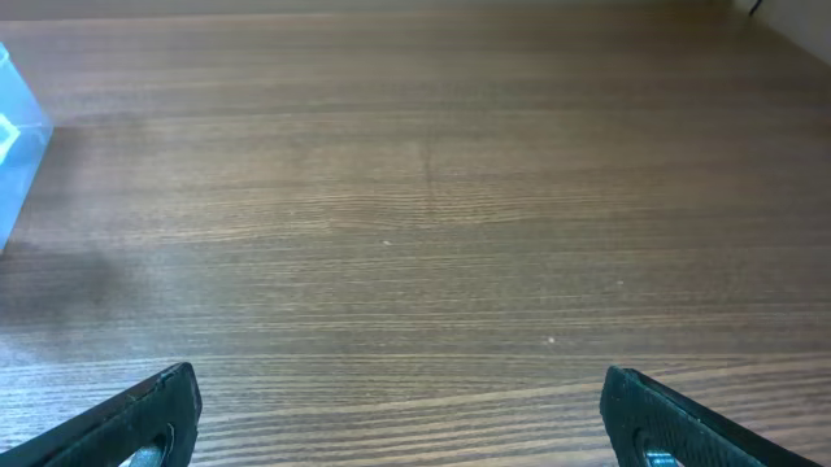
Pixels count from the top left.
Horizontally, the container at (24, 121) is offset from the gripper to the left.
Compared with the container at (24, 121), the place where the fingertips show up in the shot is lower.
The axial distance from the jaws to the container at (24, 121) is 27.0 cm.
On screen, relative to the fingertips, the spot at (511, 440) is lower.
